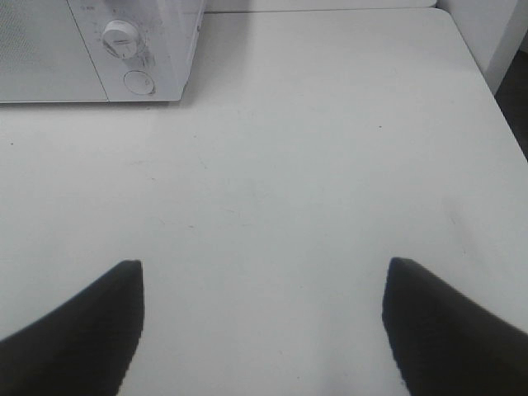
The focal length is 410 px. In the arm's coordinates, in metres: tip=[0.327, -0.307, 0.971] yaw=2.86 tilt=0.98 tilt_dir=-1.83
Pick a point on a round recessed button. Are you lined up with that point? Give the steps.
Round recessed button: at (138, 82)
Spot straight below the gripper: below the picture
Offset right in the picture ≈ -0.151 m
Offset up in the picture ≈ 0.346 m
Picture right, in the arm's axes = (cos(yaw), sin(yaw)) = (cos(2.86), sin(2.86)) = (-0.961, 0.278)
Picture up, in the arm's axes = (-sin(yaw), cos(yaw)) = (-0.278, -0.961)
Move = offset right × picture right + offset up × picture up = -0.151 × (-0.961, 0.278) + 0.346 × (-0.278, -0.961) = (0.049, -0.374) m
New position = tip + move = (0.327, -0.307) + (0.049, -0.374) = (0.376, -0.681) m
Length of the move = √(0.049² + (-0.374)²) = 0.377 m
Lined up (within 0.02 m)? 0.377 ≥ 0.02, so no
